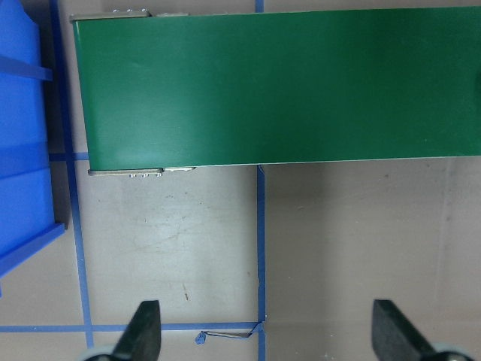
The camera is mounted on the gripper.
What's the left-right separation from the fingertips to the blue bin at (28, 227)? 254 millimeters to the left
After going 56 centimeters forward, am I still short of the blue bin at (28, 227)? no
